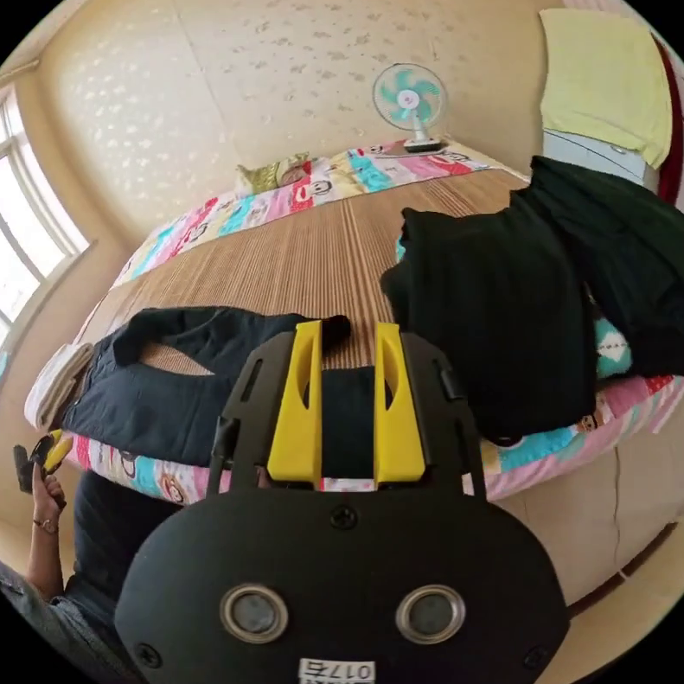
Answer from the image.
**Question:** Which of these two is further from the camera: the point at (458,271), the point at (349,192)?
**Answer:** the point at (349,192)

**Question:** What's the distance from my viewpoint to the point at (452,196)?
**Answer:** approximately 29.9 in

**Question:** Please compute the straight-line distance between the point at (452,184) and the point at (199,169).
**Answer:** approximately 74.7 in

